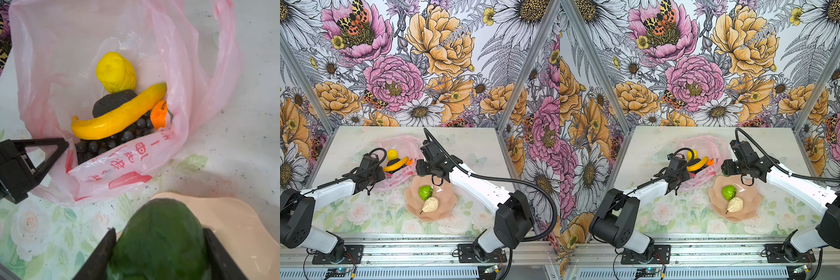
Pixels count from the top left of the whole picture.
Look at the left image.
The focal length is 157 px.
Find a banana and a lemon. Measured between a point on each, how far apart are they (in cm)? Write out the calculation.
Banana: pixel (118, 113), depth ≈ 24.7 cm
Lemon: pixel (115, 71), depth ≈ 26.6 cm
Offset in the image plane ≈ 7.2 cm
Depth offset = 26.6 - 24.7 = 1.9 cm
Distance = √(offset in the image plane² + depth offset²) = √(7.2² + 1.9²) = 7.4 cm
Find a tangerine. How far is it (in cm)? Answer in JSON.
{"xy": [158, 113], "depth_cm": 25.5}
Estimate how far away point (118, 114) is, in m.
0.25
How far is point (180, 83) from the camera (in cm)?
17.1
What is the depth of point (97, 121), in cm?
24.6
